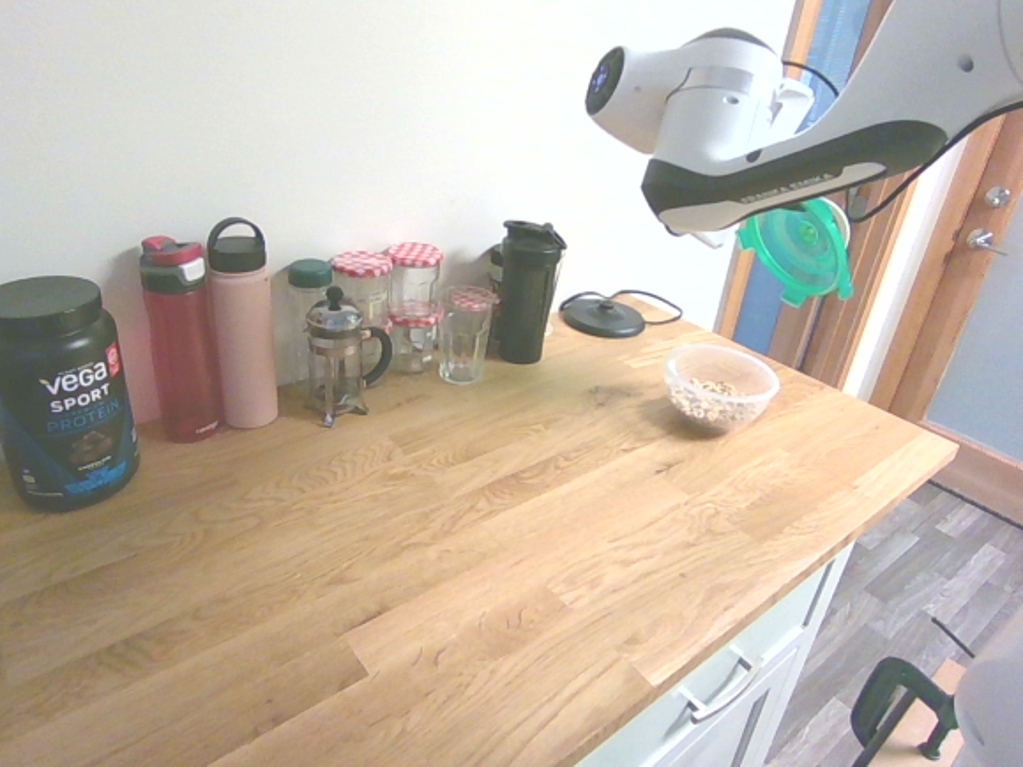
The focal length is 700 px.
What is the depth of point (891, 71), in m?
0.449
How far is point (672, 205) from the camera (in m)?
0.618
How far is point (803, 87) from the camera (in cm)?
74.2
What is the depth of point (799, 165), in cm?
51.2
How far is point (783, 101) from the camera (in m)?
0.748
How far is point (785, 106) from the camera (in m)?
0.753
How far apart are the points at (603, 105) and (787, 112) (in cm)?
23.4
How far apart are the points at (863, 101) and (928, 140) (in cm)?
4.8
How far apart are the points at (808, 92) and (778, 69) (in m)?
0.171
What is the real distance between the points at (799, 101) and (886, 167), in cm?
31.4
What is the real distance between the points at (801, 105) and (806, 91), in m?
0.016
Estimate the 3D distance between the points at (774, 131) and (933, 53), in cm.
34.8
